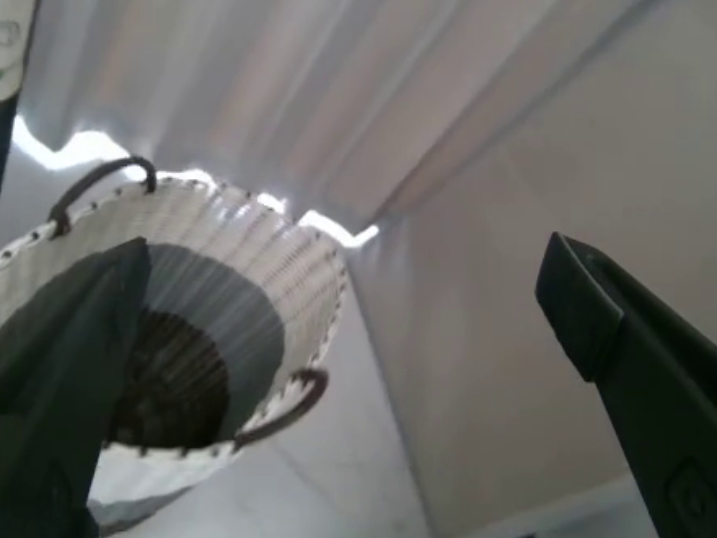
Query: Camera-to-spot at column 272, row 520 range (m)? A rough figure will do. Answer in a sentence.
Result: From the lens, the spot at column 272, row 520 is about 1.0m away.
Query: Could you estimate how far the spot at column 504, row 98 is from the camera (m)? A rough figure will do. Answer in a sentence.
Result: The camera sees the spot at column 504, row 98 at a depth of 1.4m.
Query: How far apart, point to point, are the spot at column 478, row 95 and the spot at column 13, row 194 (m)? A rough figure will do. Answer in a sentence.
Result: As the crow flies, the spot at column 478, row 95 to the spot at column 13, row 194 is 1.1m.
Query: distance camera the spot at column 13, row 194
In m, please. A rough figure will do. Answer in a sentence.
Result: The distance between the camera and the spot at column 13, row 194 comes out to 1.0m.
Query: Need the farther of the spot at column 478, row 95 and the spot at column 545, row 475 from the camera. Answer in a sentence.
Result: Comparing the spot at column 478, row 95 with the spot at column 545, row 475, the object at greater depth is the spot at column 478, row 95.
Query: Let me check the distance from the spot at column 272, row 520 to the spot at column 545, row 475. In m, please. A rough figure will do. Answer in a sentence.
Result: The actual distance between the spot at column 272, row 520 and the spot at column 545, row 475 is close to 0.5m.
